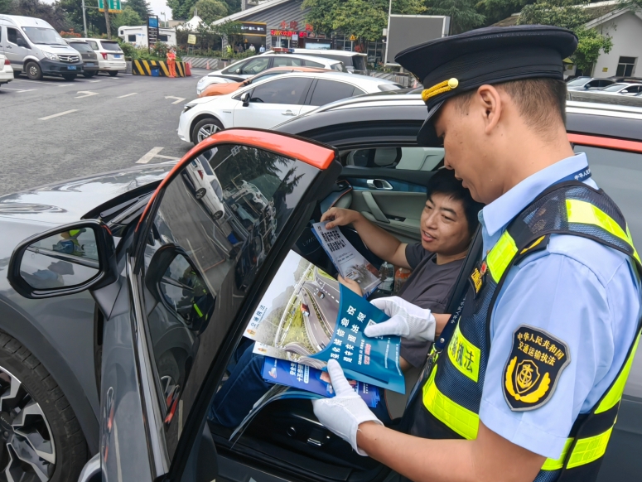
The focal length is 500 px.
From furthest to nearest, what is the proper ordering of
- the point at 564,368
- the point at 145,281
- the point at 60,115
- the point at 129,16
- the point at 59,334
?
the point at 129,16 > the point at 60,115 > the point at 59,334 > the point at 145,281 > the point at 564,368

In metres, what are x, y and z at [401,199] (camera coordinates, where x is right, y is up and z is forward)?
(0.50, 0.26, 3.11)

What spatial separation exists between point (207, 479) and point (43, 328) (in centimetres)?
98

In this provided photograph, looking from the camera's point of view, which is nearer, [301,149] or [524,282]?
[524,282]

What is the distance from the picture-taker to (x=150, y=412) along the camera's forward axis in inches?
42.9

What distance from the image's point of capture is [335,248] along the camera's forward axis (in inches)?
95.9

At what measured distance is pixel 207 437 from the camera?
3.43 feet

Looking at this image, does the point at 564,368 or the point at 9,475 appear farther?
the point at 9,475

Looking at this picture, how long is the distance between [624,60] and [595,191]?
119 feet

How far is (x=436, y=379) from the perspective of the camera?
3.36 ft

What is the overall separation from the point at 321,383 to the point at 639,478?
2.81 feet

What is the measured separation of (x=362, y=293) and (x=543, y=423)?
154cm

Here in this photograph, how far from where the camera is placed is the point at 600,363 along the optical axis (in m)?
0.78

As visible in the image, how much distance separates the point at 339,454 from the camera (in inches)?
69.3

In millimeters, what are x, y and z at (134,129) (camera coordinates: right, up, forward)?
(-3726, 2235, 10114)

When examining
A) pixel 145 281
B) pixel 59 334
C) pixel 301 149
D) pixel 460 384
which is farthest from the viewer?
pixel 59 334

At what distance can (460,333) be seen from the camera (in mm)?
954

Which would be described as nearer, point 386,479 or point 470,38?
point 470,38

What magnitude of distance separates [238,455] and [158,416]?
2.13ft

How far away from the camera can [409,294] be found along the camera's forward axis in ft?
6.83

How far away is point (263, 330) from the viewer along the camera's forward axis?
149 centimetres

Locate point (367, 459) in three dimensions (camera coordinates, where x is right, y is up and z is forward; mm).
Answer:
(158, -737, 1702)

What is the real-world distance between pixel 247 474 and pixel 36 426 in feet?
2.76
